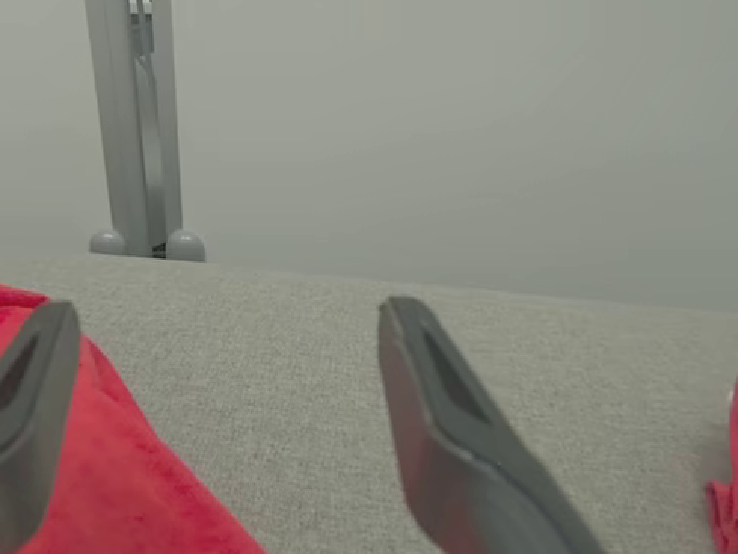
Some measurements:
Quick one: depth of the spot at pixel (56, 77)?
Around 24.6 inches
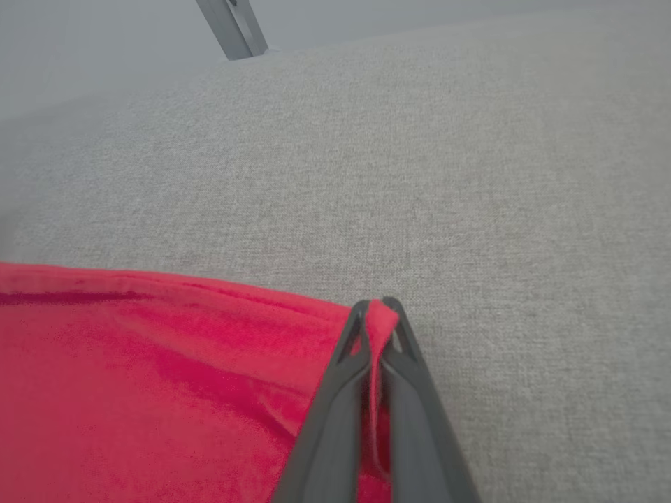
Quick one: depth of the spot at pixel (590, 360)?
Around 3.6 inches
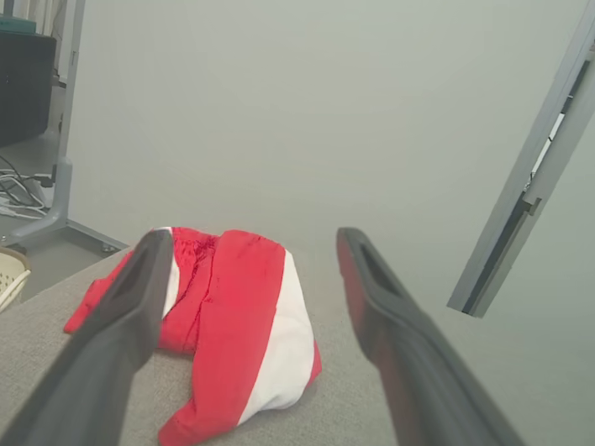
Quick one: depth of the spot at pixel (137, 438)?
Around 9.3 inches
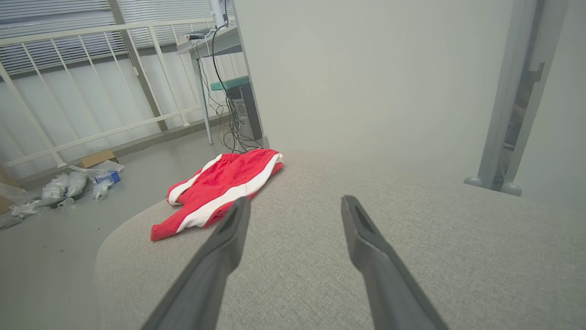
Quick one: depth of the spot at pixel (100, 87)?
Around 71.8 inches
